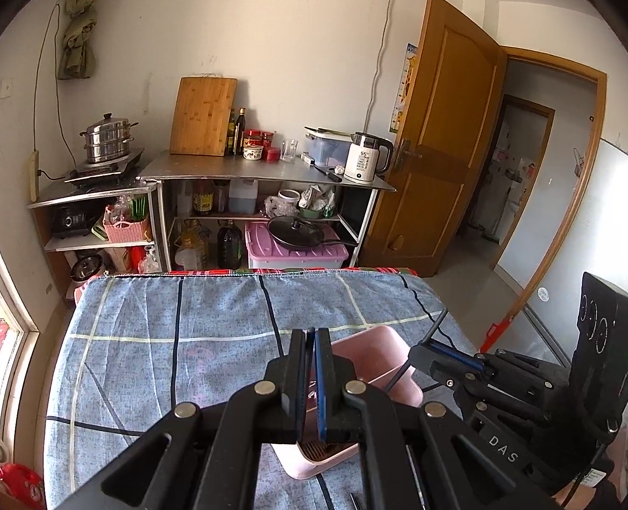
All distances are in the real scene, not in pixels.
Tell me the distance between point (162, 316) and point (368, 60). As the crow flies, point (162, 316) to point (368, 60) is 1.633 m.
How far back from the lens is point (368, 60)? The distance between the lens and point (368, 60) is 1.202 m.
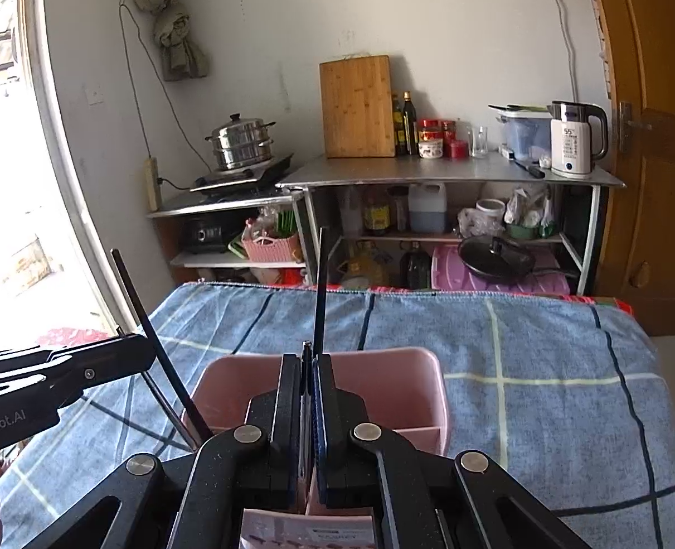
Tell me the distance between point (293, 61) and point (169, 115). As the crow flies, point (293, 61) to point (169, 115) is 0.623 m.
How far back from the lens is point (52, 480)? The distance between the lens and point (52, 480) is 0.233 m.
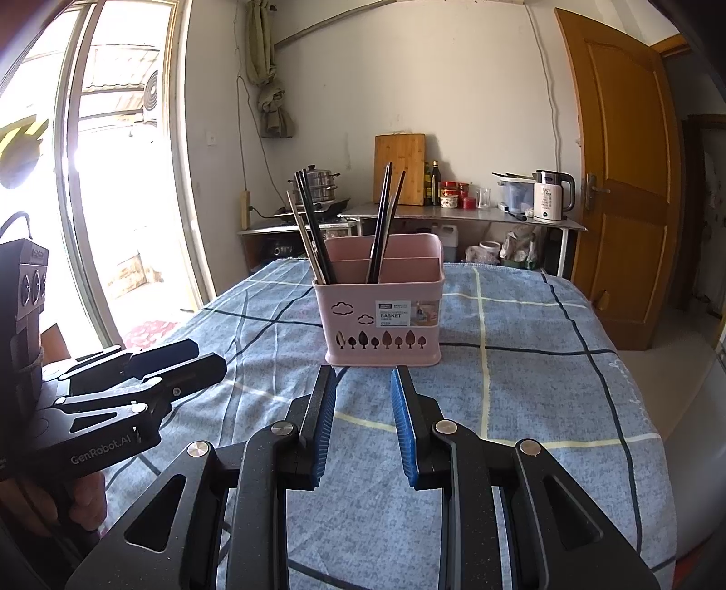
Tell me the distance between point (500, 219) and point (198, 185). As the crow flies, point (500, 219) to point (198, 185) is 1.466 m.
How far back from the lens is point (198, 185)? The distance between the lens and point (198, 185) is 1.168 m.
